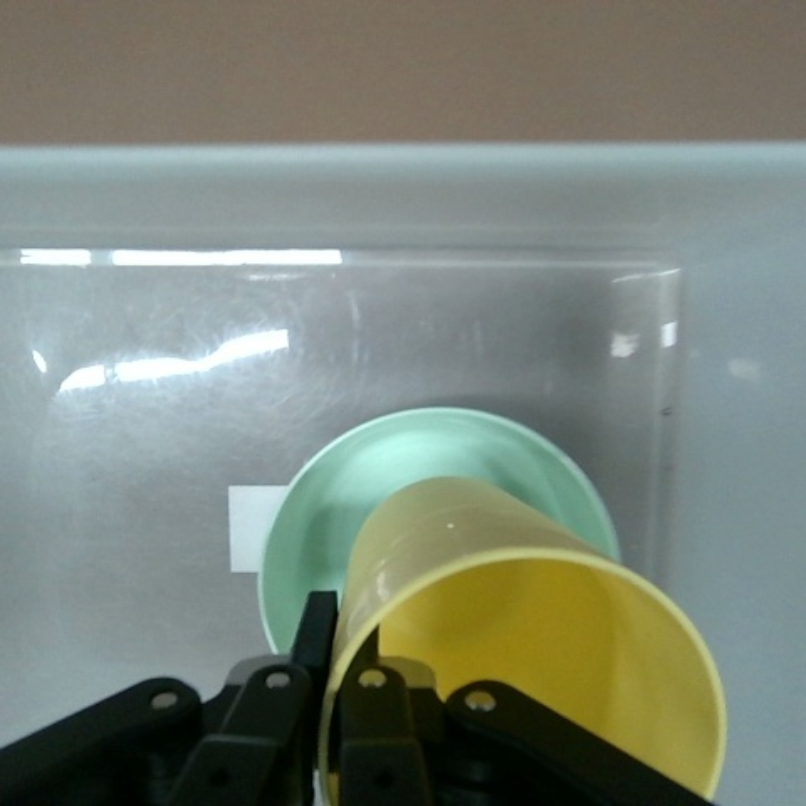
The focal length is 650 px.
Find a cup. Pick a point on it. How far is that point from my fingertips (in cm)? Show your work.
Where the fingertips would meet: at (340, 656), depth ≈ 16.4 cm
Cup: at (497, 600), depth ≈ 22.6 cm
Forward = object depth - fingertip depth = 22.6 - 16.4 = 6.2 cm
Right of the fingertips ≈ 5.1 cm
Down from the fingertips ≈ 0.4 cm
Straight-line distance = √(forward² + right² + down²) = √(6.2² + 5.1² + 0.4²) = 8.0 cm
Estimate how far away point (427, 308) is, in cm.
25.0
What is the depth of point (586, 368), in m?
0.253
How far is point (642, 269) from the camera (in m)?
0.248
